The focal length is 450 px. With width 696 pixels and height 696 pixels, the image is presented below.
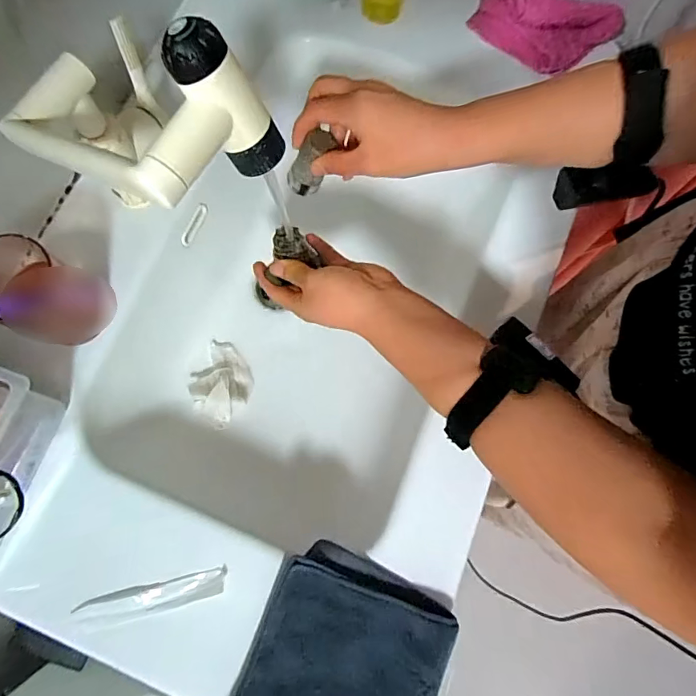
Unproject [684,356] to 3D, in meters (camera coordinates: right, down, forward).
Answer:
(0.197, 0.005, 0.274)

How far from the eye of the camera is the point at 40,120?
31.4 cm

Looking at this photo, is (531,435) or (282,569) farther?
(282,569)

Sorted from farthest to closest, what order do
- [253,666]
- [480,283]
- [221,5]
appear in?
1. [221,5]
2. [480,283]
3. [253,666]

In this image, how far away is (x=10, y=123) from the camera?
30.1cm

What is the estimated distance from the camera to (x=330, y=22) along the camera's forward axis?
0.529 meters

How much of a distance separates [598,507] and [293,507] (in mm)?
276

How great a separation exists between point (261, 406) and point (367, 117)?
34.4 cm

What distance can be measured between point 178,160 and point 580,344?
1.212 feet

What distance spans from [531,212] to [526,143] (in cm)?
17.5

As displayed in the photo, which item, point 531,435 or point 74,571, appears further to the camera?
point 74,571

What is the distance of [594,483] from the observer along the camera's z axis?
0.848ft

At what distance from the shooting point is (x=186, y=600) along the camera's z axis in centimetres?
39.1

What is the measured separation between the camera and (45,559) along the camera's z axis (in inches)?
15.35

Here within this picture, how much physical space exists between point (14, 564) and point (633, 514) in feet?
1.555

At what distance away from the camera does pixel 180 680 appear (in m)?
0.378

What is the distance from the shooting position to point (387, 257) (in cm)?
60.0

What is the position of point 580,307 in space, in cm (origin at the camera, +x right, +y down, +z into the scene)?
(22.9, -4.1, 45.6)

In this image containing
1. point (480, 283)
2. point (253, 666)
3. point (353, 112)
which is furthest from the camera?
point (480, 283)

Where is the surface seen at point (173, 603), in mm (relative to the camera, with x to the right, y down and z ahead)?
(-152, 221, 390)

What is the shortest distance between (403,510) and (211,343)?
300 millimetres

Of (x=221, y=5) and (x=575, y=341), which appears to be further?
(x=221, y=5)

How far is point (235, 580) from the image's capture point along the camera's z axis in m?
0.394
